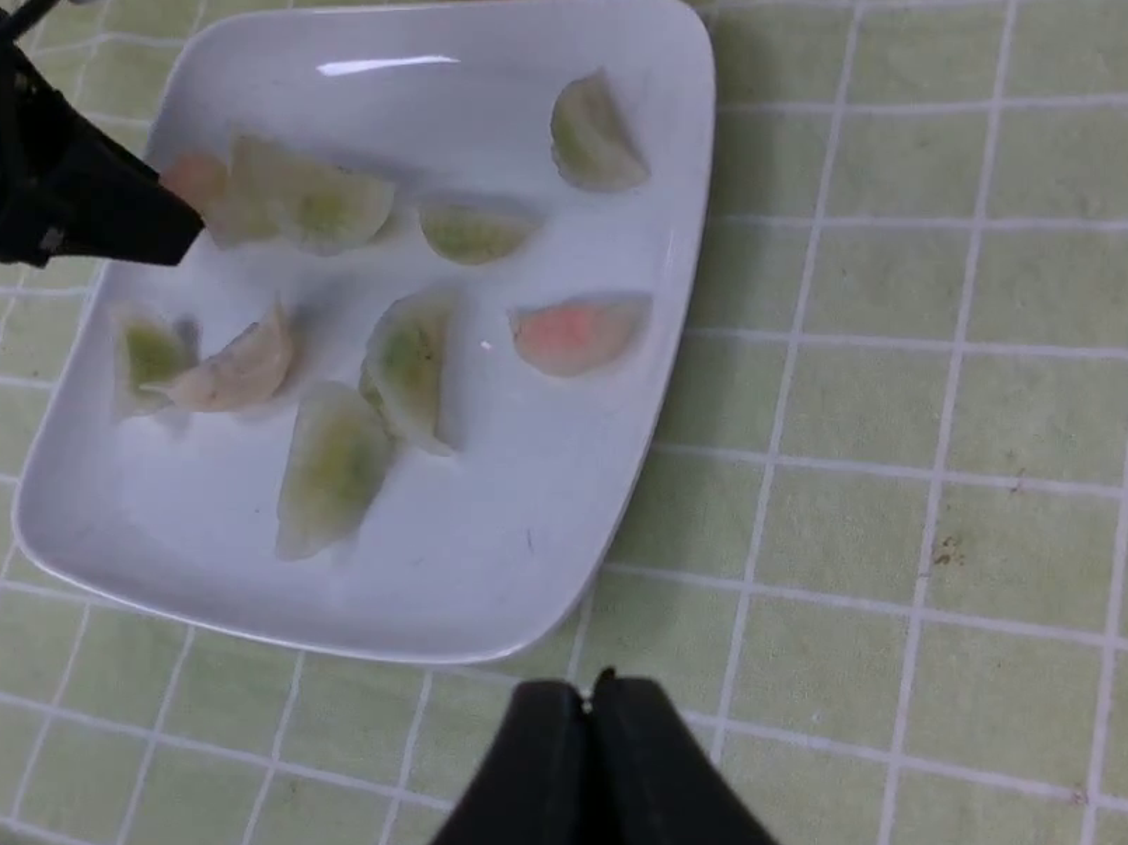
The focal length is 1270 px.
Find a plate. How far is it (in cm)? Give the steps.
Pixel: (408, 91)
Endpoints: (279, 643), (476, 3)
Apparent size = sqrt((476 - 279)^2 + (643 - 3)^2) = 670 px
Actual size: about 24.1 cm
Depth = focal length * actual size / apparent size = 1270 * 24.1 / 670 = 45.7 cm
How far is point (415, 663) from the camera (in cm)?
37.7
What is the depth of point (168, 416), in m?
0.46
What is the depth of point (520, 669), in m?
0.39
